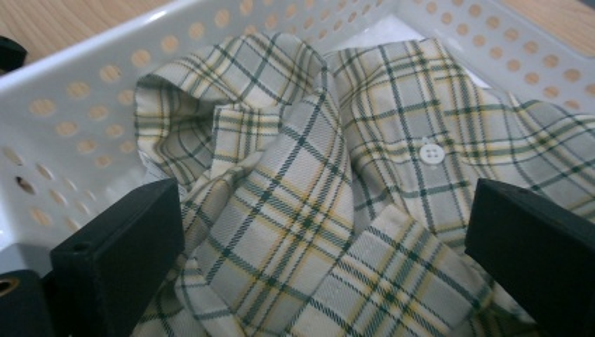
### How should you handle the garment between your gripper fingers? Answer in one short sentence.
Pinch a raised fold of the fabric and lift it slowly so that it doesn't snag.

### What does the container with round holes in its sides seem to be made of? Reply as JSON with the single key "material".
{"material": "plastic"}

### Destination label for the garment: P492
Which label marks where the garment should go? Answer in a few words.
Label P492

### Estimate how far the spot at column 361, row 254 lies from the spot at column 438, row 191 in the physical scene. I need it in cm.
Estimated: 4.5 cm.

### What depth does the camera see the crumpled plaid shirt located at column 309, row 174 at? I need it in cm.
The crumpled plaid shirt located at column 309, row 174 sits about 10.7 cm away.

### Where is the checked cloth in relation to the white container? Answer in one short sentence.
The checked cloth is inside the white container.

